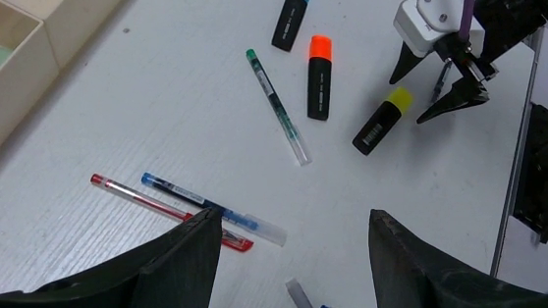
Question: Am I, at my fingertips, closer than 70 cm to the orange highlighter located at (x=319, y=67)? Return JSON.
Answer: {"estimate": true}

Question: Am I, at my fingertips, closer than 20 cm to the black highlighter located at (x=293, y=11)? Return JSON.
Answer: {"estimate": false}

